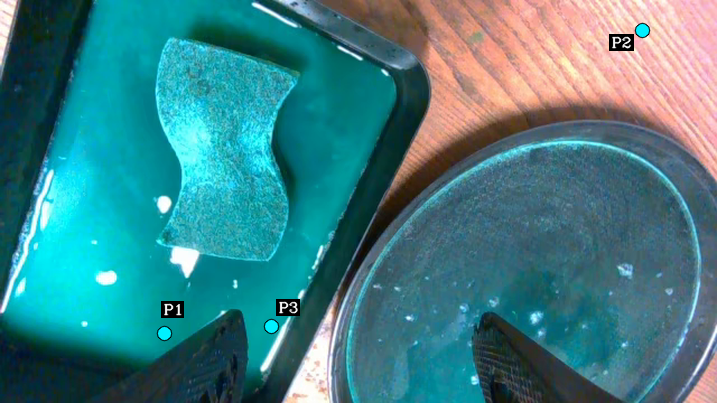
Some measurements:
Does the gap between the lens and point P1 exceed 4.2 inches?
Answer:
yes
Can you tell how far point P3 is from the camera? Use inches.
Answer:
10 inches.
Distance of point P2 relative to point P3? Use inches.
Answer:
About 13 inches apart.
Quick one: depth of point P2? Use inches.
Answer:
Around 10 inches.
